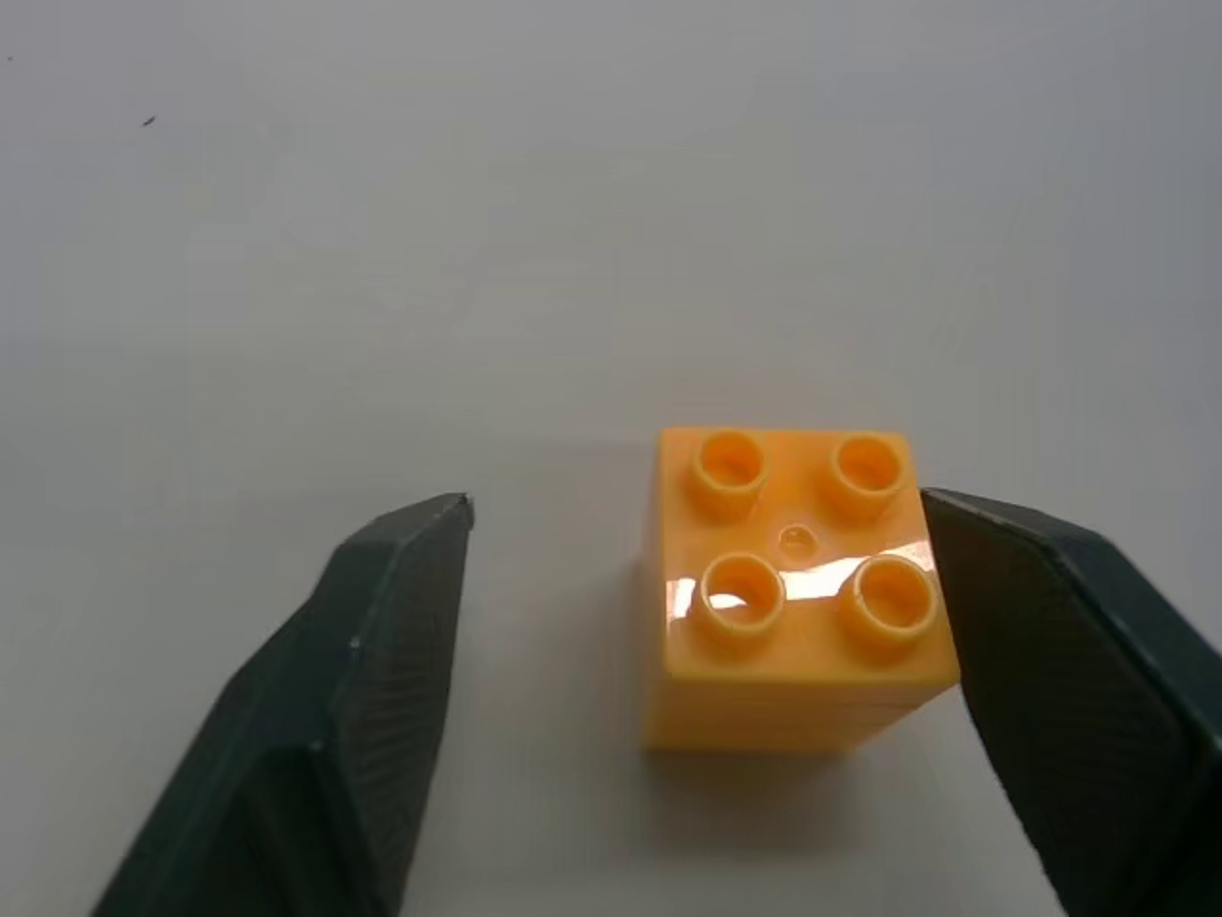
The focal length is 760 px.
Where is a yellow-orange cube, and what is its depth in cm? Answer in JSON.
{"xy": [799, 629], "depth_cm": 8.2}
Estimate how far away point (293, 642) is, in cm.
6.3
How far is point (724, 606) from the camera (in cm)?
8.4
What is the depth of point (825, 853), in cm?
9.3
